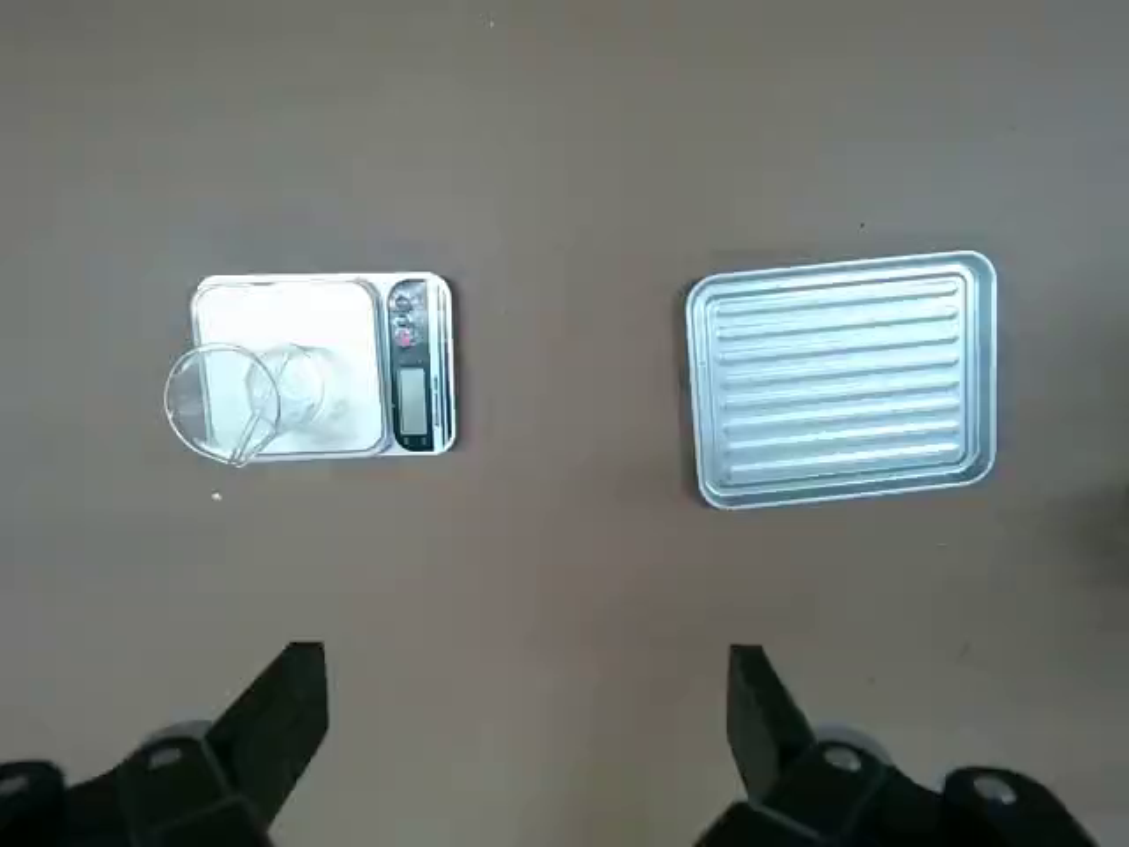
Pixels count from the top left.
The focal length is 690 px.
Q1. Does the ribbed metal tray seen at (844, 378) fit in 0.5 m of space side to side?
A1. Yes.

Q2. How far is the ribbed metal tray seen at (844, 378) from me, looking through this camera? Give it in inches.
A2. 22.8

